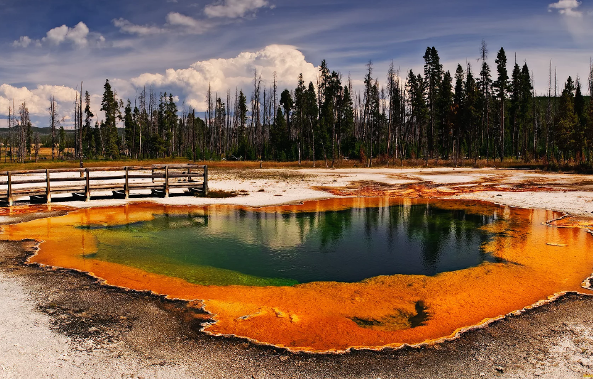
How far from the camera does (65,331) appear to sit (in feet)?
19.2

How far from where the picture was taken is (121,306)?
697cm

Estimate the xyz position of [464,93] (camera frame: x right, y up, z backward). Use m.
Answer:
(26.36, 15.07, -63.06)

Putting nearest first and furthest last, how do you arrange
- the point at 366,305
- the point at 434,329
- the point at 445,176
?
the point at 434,329, the point at 366,305, the point at 445,176

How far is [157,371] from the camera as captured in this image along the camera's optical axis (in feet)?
15.7

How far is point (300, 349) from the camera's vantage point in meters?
5.54

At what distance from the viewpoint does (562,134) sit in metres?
51.8

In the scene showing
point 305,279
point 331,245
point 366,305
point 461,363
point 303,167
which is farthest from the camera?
point 303,167

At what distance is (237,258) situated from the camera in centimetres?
1087

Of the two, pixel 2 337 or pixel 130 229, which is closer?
pixel 2 337

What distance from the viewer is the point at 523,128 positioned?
239ft

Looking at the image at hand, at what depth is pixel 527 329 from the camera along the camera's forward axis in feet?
20.1

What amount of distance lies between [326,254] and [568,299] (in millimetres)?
5682

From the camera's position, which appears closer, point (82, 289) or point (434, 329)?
point (434, 329)

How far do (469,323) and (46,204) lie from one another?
1959 centimetres

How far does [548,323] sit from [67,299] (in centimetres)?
811

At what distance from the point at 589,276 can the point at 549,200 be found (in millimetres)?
12892

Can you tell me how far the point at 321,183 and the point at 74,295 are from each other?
24771 millimetres

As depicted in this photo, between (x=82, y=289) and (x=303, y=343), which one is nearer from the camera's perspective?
(x=303, y=343)

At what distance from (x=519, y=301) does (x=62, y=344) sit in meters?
7.56

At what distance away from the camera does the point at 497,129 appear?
6838cm

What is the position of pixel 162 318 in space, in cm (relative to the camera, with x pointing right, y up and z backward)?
(-215, -208, -646)

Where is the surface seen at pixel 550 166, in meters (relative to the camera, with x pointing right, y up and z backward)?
(27.78, 2.46, -43.88)
